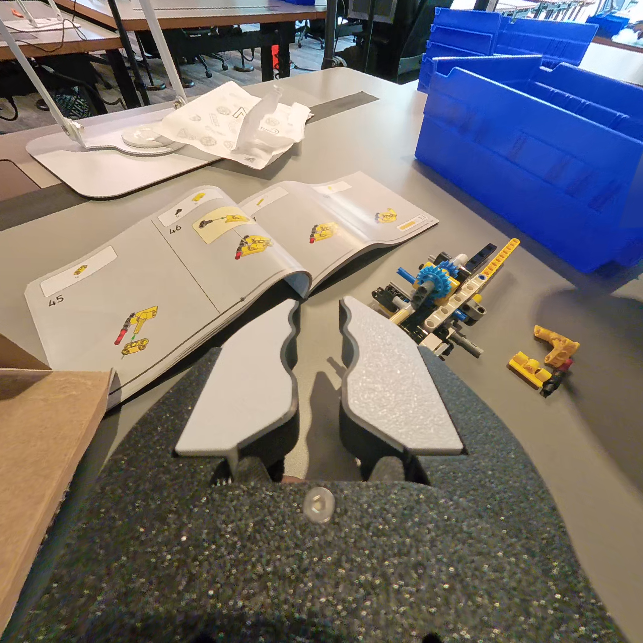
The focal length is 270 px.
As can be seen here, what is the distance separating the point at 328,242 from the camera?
230mm

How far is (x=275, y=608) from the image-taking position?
3.9 cm

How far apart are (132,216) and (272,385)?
0.27m

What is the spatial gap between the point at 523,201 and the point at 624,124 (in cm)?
18.8

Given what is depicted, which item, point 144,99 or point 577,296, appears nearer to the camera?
point 577,296

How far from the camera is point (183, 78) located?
9.325 ft

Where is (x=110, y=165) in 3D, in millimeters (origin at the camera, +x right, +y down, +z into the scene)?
(-233, -172, 298)

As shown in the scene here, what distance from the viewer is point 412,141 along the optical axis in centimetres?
42.8

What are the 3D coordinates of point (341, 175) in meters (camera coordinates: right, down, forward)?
(0.025, -0.186, 0.343)

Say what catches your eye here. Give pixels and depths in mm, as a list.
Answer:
- cardboard box (42, 435): 142 mm
- part-built lego model (448, 295): 174 mm
- small yellow sub-assembly (560, 349): 192 mm
- open instruction booklet (195, 264): 193 mm

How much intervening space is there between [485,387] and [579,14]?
626.9cm

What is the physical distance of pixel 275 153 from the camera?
0.33 m

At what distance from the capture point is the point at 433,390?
3.06 inches

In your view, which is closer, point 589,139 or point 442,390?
point 442,390

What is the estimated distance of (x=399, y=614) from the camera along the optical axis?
3.8 cm

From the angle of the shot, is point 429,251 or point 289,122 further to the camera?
point 289,122

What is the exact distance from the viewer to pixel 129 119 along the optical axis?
1.204ft

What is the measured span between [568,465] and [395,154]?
1.325ft
